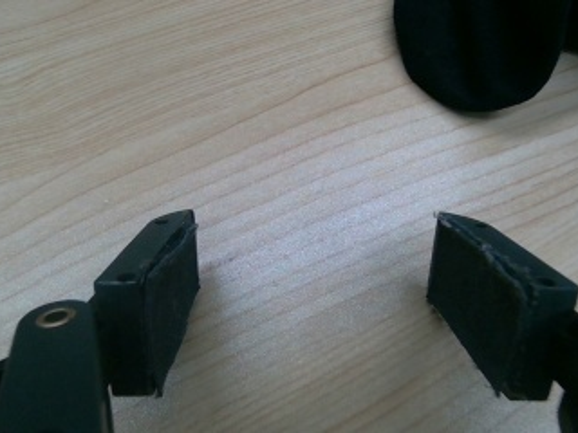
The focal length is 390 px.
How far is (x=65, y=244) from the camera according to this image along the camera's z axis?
0.362 feet

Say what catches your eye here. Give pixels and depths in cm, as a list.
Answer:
- sock [481, 49]: 14.7 cm

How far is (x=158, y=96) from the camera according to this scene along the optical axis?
14.1cm

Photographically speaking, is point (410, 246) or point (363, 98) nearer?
point (410, 246)

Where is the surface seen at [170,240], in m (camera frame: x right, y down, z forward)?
(-0.024, 0.005, 0.078)

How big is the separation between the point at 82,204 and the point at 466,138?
12.7 cm

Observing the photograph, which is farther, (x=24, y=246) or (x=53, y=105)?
(x=53, y=105)

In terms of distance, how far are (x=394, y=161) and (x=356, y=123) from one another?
20 millimetres

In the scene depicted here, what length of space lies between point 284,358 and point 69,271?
2.51 inches

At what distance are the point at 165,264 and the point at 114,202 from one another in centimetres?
5.7

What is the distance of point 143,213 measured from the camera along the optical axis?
0.116 metres

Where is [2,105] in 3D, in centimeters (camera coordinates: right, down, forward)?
(-10.3, -4.0, 13.7)

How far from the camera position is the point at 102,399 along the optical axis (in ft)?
0.154

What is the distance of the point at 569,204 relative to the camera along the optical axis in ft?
0.403

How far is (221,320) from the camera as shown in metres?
0.101

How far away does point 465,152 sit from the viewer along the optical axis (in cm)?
13.2

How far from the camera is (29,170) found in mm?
123

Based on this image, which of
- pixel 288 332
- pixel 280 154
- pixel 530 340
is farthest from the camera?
pixel 280 154
